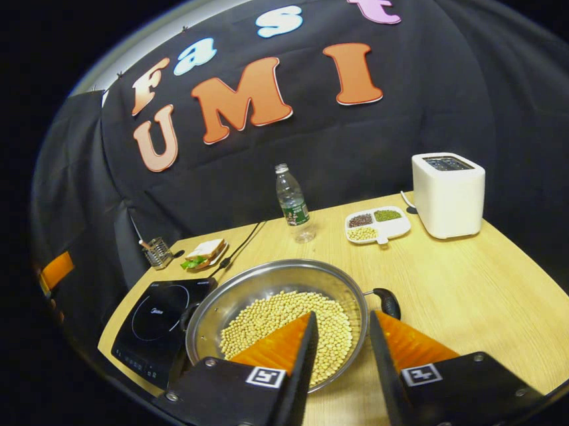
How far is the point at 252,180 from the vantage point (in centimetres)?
81.9

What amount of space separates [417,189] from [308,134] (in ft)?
1.432

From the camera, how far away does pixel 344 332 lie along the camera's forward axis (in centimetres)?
23.4

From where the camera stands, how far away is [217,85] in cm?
66.6

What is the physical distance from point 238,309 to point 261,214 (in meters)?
0.569

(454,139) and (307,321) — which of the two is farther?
(454,139)

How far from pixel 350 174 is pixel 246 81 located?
0.576 m

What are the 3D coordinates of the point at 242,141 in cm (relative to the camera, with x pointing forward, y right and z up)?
(75.9, -17.2, 30.4)

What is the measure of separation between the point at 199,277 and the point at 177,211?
1.723ft

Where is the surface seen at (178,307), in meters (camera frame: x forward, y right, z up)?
(0.369, -0.239, -0.213)

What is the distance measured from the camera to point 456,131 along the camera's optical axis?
53.2cm

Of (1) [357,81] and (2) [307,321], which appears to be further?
(1) [357,81]

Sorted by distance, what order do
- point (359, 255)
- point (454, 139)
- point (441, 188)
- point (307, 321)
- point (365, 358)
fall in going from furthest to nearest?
point (454, 139) → point (359, 255) → point (441, 188) → point (365, 358) → point (307, 321)

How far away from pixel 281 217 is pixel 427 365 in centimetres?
75.7

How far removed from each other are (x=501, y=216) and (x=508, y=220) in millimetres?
47

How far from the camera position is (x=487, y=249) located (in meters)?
0.261

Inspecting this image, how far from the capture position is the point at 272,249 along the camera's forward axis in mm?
596

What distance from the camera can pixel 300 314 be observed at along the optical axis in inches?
11.89

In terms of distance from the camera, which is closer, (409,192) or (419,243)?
(419,243)

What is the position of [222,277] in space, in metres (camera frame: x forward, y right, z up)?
(0.536, -0.175, -0.188)

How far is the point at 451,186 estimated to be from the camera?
292 millimetres

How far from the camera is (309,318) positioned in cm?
14.0

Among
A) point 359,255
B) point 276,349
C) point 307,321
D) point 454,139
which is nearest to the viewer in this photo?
point 276,349
